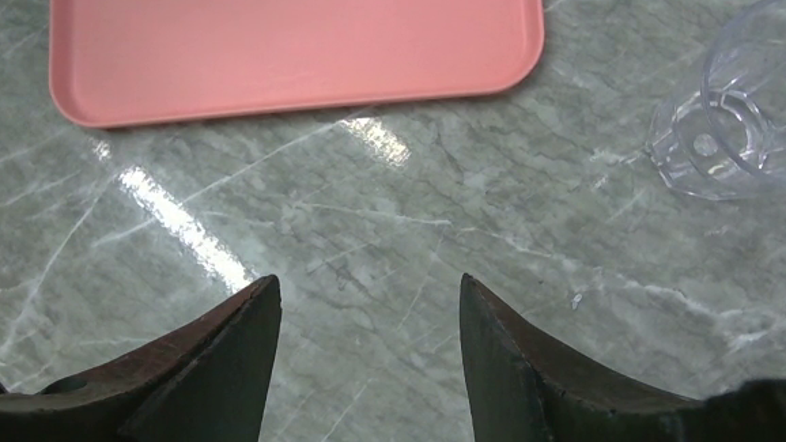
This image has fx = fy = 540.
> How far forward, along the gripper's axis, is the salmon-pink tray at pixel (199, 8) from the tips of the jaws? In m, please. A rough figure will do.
0.24m
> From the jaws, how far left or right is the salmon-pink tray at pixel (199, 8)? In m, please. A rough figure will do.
0.12m left
